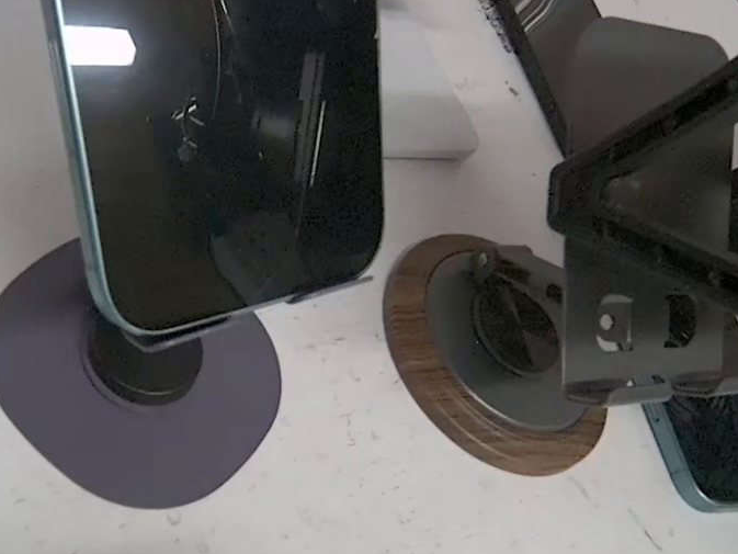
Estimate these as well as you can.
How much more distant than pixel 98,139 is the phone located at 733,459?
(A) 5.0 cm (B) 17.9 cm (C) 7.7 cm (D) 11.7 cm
B
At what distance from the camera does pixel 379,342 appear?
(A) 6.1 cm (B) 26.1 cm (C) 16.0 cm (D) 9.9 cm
B
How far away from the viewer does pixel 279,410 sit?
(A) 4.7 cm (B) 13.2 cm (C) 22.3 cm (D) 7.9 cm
C
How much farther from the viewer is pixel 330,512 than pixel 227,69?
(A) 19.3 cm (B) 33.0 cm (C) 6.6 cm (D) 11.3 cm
C
